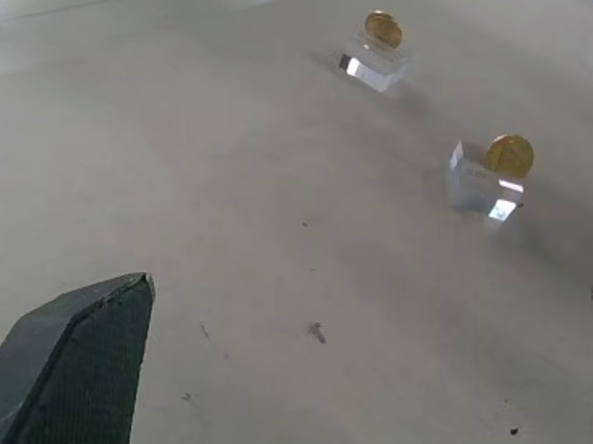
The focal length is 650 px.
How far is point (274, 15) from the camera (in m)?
0.366
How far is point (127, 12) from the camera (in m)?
0.318
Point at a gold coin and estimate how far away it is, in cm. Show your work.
Pixel: (507, 157)
Edge pixels: (489, 148), (532, 162)
Size in pixels = √((532 - 489)² + (162 - 148)²) = 45 px
Physical size ≈ 2.0 cm
Distance from the camera = focal length × physical size / size in pixels = 650 × 2.0 / 45 = 28.9 cm
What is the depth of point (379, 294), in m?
0.229
